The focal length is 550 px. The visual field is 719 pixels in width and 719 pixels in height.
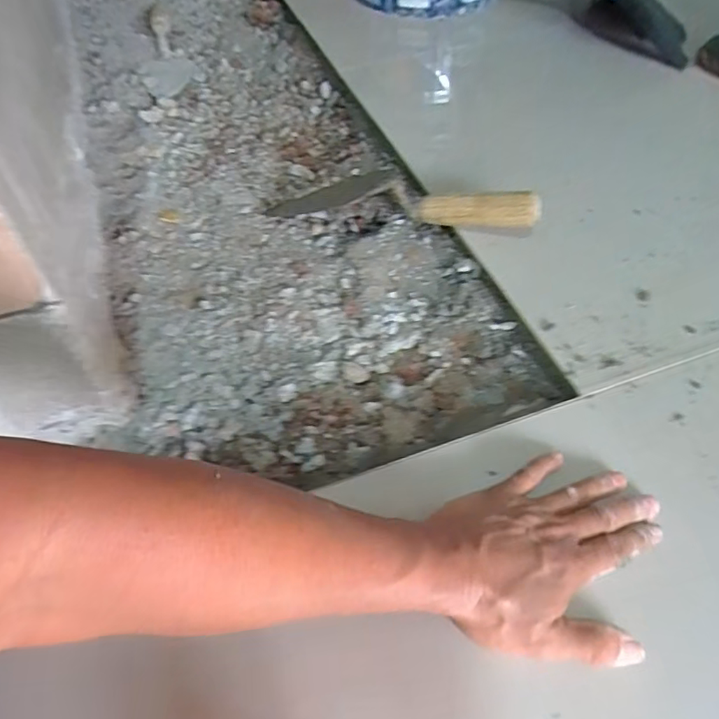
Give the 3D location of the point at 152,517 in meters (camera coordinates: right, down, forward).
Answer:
(-0.073, 0.056, 0.196)

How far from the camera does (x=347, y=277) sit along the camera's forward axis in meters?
0.58

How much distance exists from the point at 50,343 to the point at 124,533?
23.4cm

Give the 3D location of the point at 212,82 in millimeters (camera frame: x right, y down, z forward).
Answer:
(-231, -435, 872)

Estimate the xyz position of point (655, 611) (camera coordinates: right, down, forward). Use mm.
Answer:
(181, 154, 338)

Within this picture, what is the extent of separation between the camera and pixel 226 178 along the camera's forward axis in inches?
27.57

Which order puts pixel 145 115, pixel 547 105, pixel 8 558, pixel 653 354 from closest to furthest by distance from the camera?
pixel 8 558, pixel 653 354, pixel 145 115, pixel 547 105

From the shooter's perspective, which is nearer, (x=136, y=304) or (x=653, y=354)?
(x=653, y=354)

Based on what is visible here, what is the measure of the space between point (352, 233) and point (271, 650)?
445 millimetres

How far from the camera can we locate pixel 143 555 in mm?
194

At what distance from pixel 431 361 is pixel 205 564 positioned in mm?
337

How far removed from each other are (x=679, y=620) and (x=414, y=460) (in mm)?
190

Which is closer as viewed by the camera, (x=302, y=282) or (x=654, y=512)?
(x=654, y=512)

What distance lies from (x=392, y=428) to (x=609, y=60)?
717 mm

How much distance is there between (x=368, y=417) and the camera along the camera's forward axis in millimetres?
475

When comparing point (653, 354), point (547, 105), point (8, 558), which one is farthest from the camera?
point (547, 105)

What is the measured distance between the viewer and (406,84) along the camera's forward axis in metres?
1.00

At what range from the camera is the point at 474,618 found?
32.1 cm

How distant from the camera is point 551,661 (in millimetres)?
321

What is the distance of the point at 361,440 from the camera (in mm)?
462

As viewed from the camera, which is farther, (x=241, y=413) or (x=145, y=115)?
(x=145, y=115)

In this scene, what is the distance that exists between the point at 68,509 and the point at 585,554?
0.29 metres

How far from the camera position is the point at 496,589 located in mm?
320
